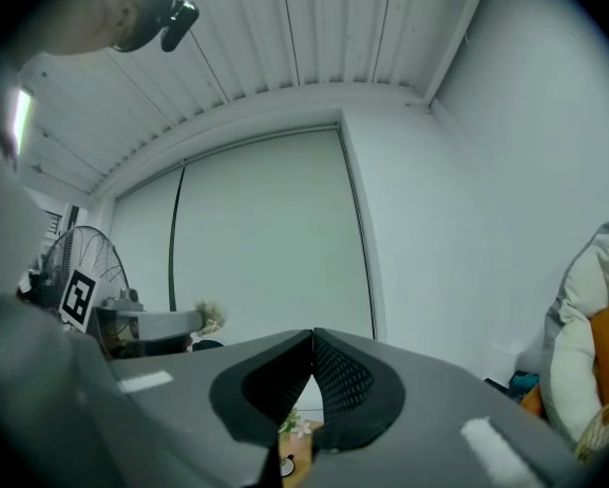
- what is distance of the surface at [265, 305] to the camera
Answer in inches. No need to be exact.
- 43 in
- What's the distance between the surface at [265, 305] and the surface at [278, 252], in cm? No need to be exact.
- 40 cm
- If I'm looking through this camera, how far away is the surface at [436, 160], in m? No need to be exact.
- 0.95 m
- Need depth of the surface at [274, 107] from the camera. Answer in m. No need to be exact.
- 1.21 m
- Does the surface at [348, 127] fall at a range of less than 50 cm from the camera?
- no
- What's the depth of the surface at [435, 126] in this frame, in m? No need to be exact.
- 1.01 m
